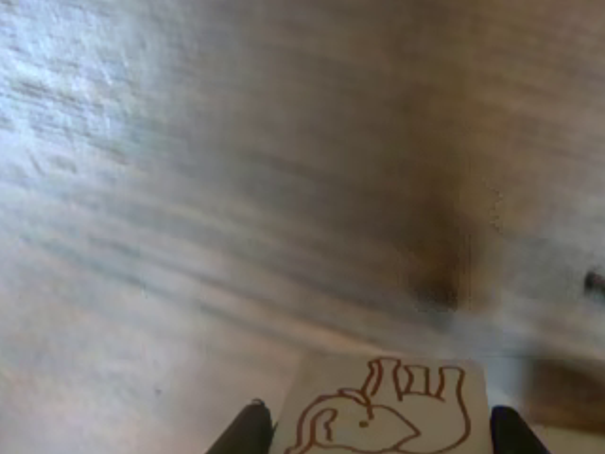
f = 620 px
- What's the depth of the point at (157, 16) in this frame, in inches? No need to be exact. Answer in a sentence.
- In camera coordinates, the point at (157, 16) has a depth of 3 in.
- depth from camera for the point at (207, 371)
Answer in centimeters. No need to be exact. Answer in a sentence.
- Measured from the camera, the point at (207, 371) is 15 cm away.
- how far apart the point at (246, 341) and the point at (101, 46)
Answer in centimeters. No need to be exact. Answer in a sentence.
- Measured in 3D, the distance from the point at (246, 341) to the point at (101, 46) is 7 cm.
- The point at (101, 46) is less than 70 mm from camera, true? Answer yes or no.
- no
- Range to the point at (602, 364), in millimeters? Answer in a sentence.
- From the viewpoint of this photo, the point at (602, 364) is 103 mm away.
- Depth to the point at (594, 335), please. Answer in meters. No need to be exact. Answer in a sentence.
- From the viewpoint of this photo, the point at (594, 335) is 0.10 m away.
